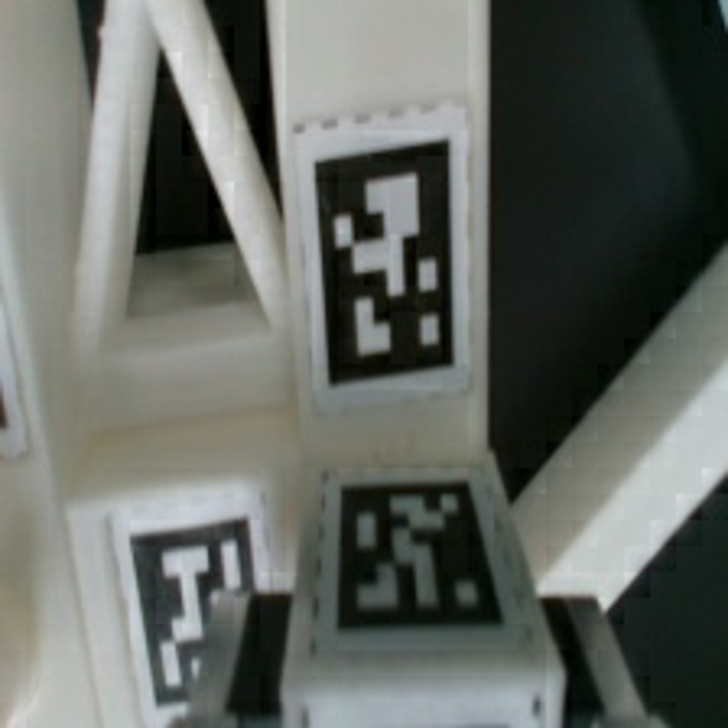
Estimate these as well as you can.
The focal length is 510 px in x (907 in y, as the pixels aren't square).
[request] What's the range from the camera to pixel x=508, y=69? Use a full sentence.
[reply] Relative to the camera, pixel x=508, y=69 sits at a depth of 6.3 inches.
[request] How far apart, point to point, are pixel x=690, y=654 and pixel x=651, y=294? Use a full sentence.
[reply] The 3D distance between pixel x=690, y=654 and pixel x=651, y=294 comes to 3.6 inches.
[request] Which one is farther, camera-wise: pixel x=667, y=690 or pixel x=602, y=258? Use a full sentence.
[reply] In this photo, of pixel x=667, y=690 and pixel x=602, y=258, the more distant one is pixel x=667, y=690.
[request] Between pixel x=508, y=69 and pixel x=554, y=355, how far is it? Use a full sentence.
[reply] A string stretched from pixel x=554, y=355 to pixel x=508, y=69 would measure 2.3 inches.
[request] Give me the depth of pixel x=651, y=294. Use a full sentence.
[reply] Pixel x=651, y=294 lies at roughly 6.9 inches from the camera.
